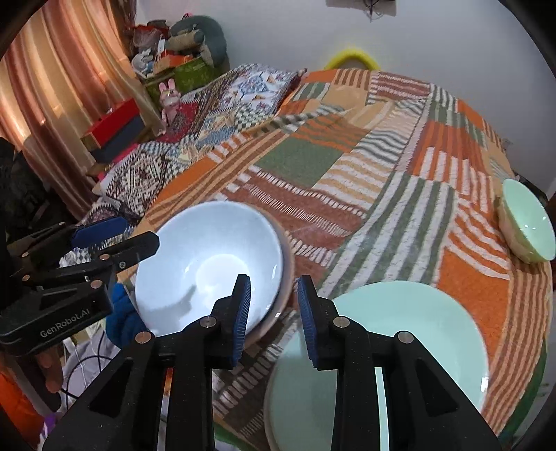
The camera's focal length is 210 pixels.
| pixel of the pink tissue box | no pink tissue box in this image |
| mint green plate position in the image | <434, 329> |
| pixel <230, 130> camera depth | 55.6 cm |
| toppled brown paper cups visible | no |
